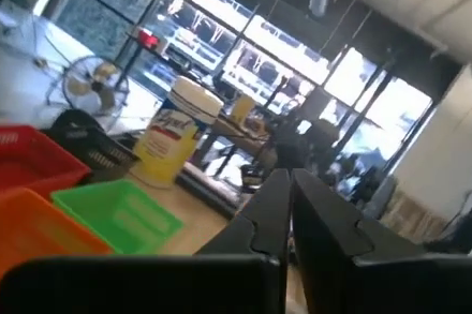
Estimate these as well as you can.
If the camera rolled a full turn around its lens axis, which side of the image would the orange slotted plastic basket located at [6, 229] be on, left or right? Left.
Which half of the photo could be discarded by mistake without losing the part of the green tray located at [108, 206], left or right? Right.
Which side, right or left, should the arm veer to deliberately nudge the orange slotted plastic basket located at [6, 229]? Left.
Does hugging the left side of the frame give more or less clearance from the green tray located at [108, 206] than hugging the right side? Less.
